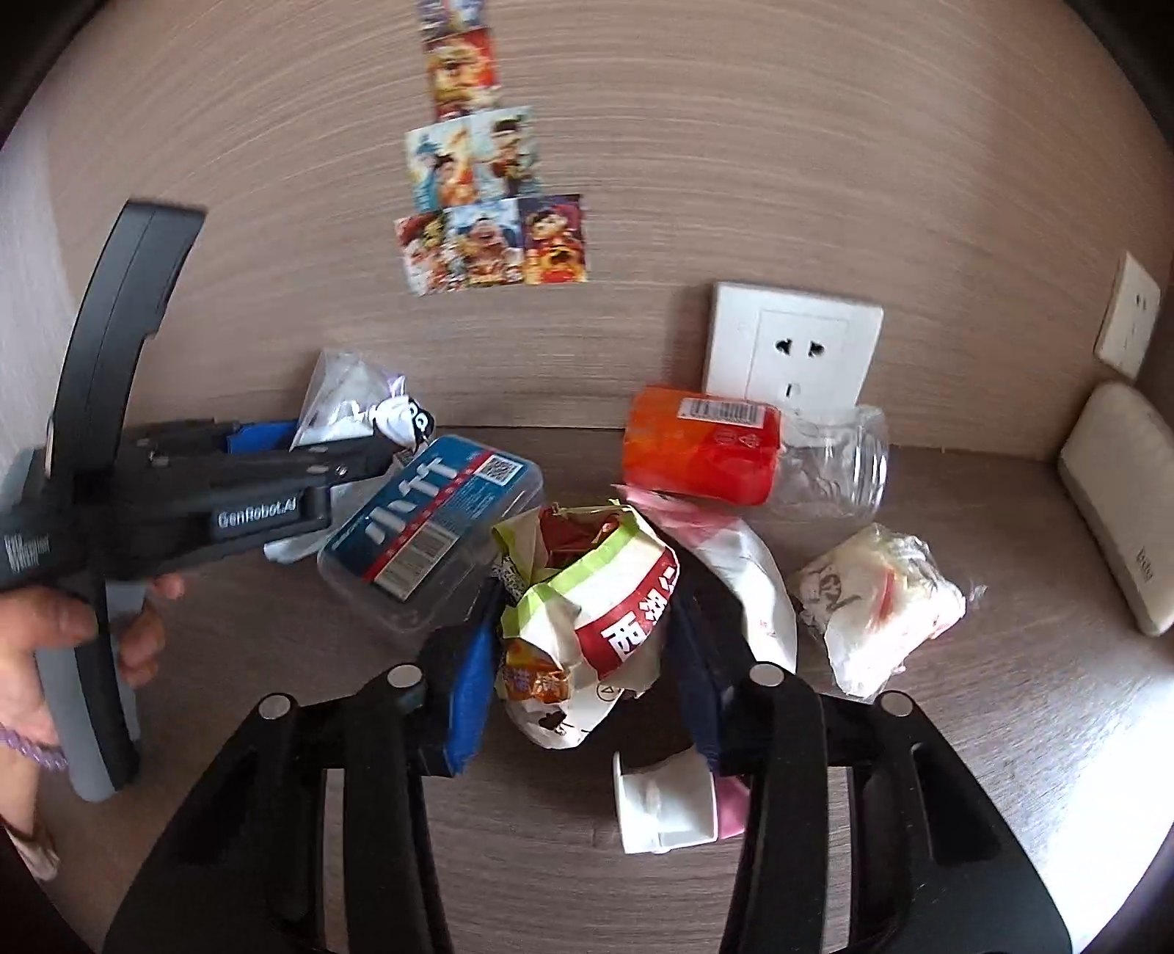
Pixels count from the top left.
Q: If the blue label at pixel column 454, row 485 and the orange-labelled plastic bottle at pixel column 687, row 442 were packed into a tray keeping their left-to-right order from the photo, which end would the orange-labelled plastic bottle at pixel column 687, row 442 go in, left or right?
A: right
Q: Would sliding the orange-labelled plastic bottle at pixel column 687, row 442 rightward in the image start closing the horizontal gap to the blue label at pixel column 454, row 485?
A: no
